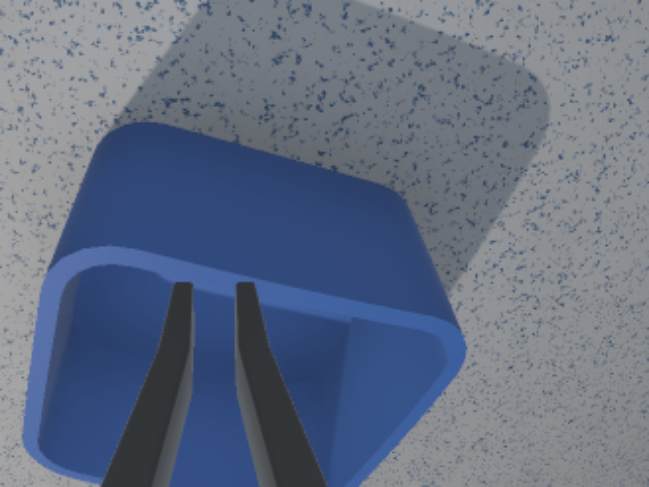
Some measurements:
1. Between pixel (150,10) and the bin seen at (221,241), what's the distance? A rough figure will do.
0.08 m
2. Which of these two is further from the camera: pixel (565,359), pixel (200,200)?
Pixel (565,359)
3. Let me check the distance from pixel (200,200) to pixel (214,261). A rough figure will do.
0.03 m
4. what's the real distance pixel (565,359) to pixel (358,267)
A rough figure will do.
0.20 m
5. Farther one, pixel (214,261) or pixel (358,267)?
Pixel (358,267)
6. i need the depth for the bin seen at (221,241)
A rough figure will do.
0.16 m
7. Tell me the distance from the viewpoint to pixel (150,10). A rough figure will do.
0.17 m
